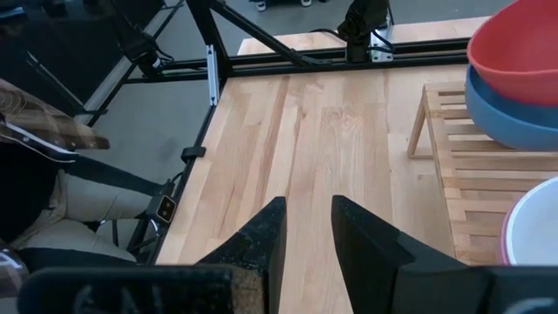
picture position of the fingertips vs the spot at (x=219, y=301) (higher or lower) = higher
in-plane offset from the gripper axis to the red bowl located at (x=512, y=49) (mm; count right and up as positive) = (251, 61)
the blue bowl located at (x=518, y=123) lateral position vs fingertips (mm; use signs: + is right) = 219
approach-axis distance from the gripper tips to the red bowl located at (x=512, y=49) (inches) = 9.5
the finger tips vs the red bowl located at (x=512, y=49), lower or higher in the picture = lower
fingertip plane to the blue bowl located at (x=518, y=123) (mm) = 167
